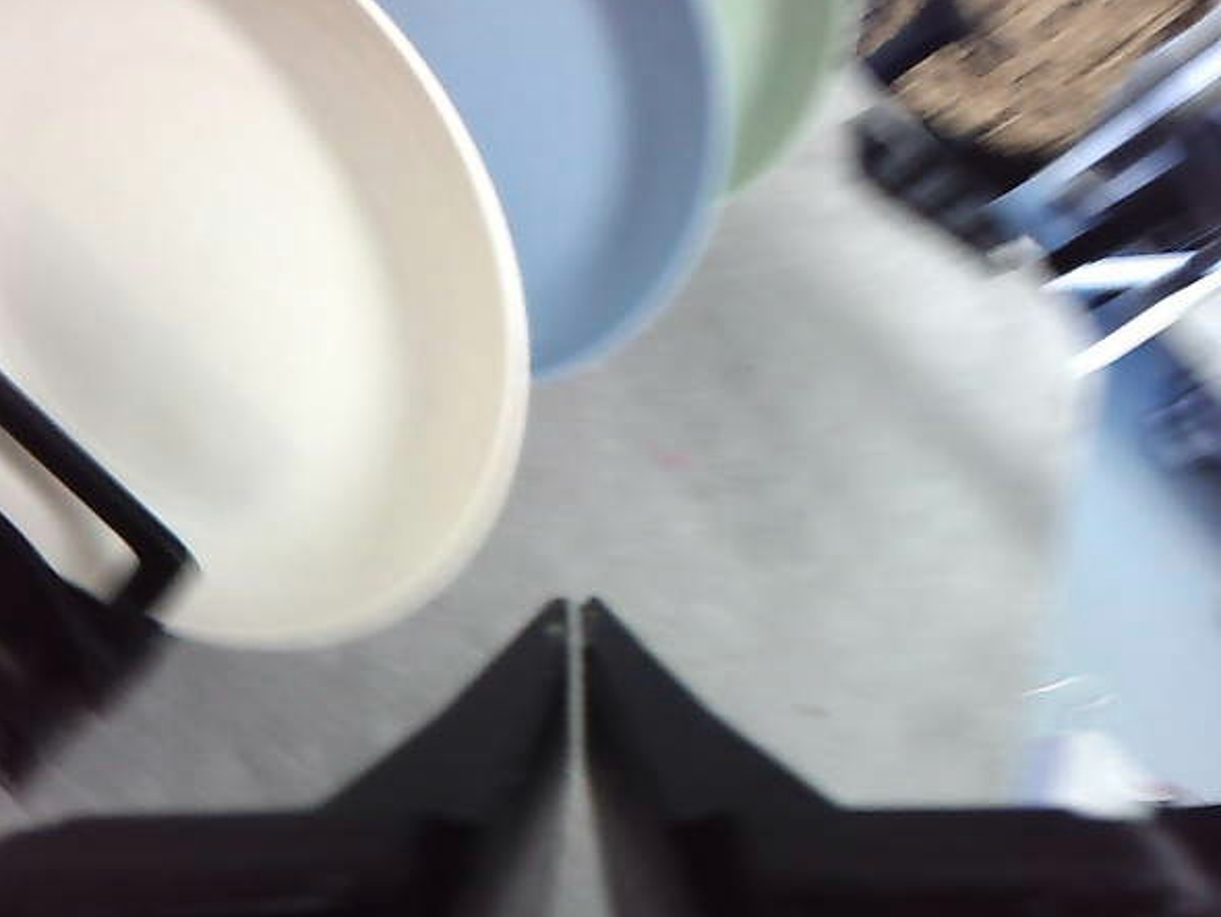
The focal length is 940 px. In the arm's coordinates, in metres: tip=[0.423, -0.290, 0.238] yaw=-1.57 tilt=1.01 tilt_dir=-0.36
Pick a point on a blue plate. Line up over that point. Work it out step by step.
Blue plate: at (574, 54)
Where the gripper would land: (233, 848)
Gap right in the image ~ 0.038 m
Gap up in the image ~ 0.234 m
Image right, in the arm's axes = (cos(yaw), sin(yaw)) = (cos(-1.57), sin(-1.57)) = (0.001, -1.000)
Image up, in the arm's axes = (-sin(yaw), cos(yaw)) = (1.000, 0.001)
Move = gap right * image right + gap up * image up = 0.038 * (0.001, -1.000) + 0.234 * (1.000, 0.001) = (0.234, -0.038) m
Goal = tip + move = (0.423, -0.290) + (0.234, -0.038) = (0.657, -0.328) m
Distance to move = sqrt(0.234**2 + (-0.038)**2) = 0.237 m
Lined up already (within 0.02 m)? 0.237 >= 0.02, so no
